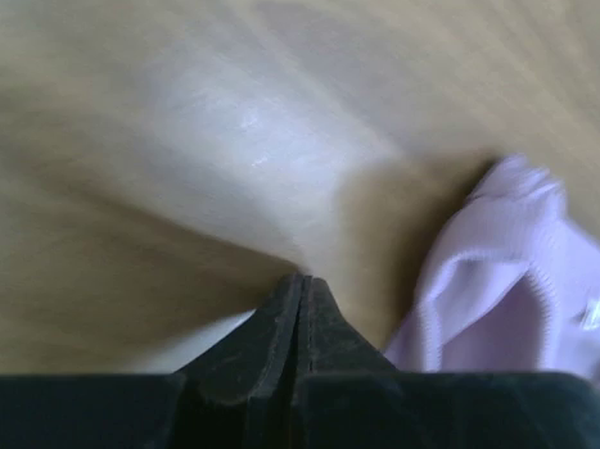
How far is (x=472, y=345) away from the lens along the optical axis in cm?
17.3

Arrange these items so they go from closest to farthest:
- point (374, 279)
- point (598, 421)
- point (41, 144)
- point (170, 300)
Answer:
point (598, 421)
point (41, 144)
point (170, 300)
point (374, 279)

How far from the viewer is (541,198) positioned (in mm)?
158

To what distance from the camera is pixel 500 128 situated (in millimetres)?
171

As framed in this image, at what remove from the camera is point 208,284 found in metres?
0.14

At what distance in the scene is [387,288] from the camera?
0.558ft

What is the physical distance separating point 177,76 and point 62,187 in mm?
36

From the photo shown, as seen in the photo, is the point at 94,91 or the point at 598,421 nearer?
the point at 598,421

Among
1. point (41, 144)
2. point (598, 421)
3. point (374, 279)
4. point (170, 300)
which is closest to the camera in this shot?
point (598, 421)

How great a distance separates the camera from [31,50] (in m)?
0.10

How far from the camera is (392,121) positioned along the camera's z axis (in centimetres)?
14.9

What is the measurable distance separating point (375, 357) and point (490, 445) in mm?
54

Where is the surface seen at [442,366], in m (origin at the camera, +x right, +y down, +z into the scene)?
(0.052, 0.051, 0.178)

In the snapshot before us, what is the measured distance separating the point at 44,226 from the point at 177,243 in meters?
0.03

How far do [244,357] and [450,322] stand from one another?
0.344 feet

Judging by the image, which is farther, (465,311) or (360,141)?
(465,311)

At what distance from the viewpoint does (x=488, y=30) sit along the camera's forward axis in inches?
6.12

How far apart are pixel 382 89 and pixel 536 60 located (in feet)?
0.21

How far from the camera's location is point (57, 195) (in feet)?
0.37

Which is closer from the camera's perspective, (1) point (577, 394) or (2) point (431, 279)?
(1) point (577, 394)

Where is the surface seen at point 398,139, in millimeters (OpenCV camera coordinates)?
(30, -26, 153)

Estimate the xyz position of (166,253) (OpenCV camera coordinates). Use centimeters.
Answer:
(-3.4, 0.7, 13.0)

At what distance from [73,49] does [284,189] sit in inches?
2.38
